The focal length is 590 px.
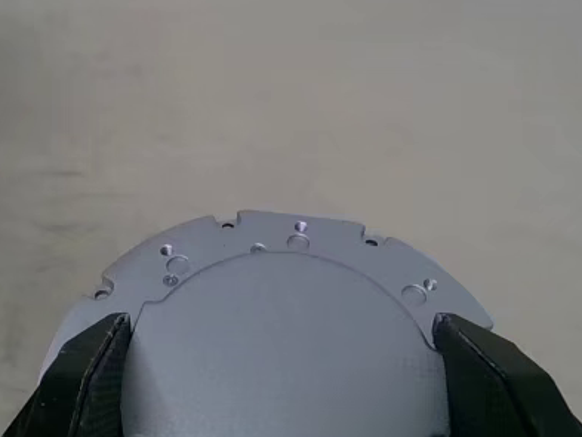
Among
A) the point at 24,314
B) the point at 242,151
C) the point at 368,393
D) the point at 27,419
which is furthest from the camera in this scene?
the point at 242,151

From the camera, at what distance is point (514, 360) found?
87 millimetres

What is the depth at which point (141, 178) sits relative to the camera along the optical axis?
161mm

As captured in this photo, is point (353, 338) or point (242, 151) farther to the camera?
point (242, 151)

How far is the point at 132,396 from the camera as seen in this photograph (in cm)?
8.9

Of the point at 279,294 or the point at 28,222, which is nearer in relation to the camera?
the point at 279,294

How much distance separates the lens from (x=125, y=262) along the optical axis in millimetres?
109

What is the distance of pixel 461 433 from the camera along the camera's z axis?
0.090 metres

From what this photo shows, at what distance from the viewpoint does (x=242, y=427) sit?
0.087 meters

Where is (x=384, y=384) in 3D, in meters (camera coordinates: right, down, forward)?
(0.015, 0.026, 0.095)

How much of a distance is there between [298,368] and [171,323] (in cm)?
2.3

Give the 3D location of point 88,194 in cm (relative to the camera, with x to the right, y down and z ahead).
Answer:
(-5.5, -0.7, 15.5)

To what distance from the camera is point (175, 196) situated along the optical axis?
159mm

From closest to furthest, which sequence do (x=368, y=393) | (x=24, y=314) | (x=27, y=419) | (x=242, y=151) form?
(x=27, y=419) < (x=368, y=393) < (x=24, y=314) < (x=242, y=151)

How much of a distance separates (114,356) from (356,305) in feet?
0.138

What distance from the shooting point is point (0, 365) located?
12.2cm

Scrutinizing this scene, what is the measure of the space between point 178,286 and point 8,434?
43 millimetres

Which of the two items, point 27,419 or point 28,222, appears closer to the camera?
point 27,419

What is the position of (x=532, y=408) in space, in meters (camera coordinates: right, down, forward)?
(0.030, 0.024, 0.076)

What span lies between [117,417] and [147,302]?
2.2 cm

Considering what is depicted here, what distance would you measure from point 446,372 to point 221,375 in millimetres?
36

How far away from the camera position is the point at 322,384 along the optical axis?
0.093 meters
